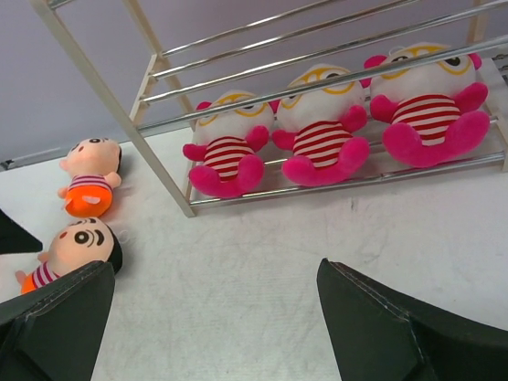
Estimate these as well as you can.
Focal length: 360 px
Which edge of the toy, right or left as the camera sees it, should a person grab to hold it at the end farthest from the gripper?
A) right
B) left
A

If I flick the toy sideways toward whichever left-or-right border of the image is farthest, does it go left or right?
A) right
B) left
B

